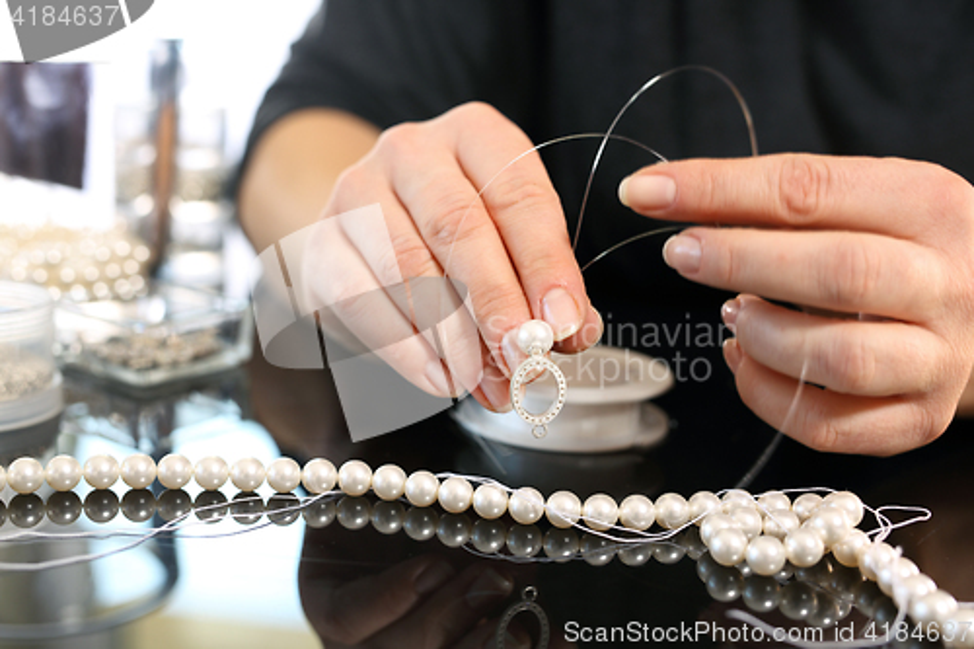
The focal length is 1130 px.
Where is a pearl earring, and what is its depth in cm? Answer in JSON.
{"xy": [536, 361], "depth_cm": 28.0}
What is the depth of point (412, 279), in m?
0.321
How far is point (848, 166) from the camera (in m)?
0.291
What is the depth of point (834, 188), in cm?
28.9
